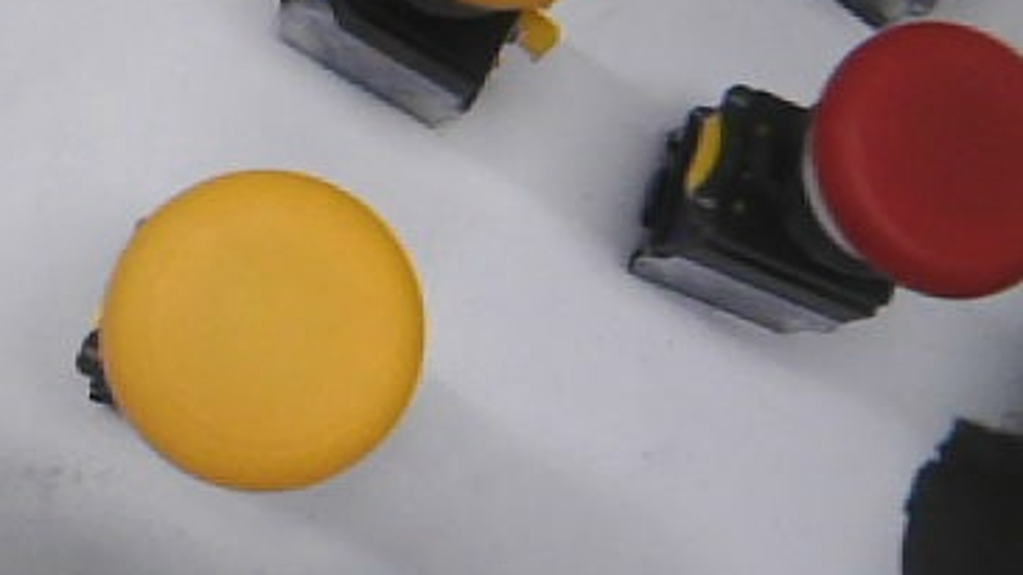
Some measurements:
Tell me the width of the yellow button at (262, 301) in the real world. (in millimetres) 38 millimetres
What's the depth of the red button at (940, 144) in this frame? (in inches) 7.4 inches
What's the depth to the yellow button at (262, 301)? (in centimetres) 16.2 centimetres
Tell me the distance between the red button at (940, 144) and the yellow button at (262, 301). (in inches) 3.7 inches
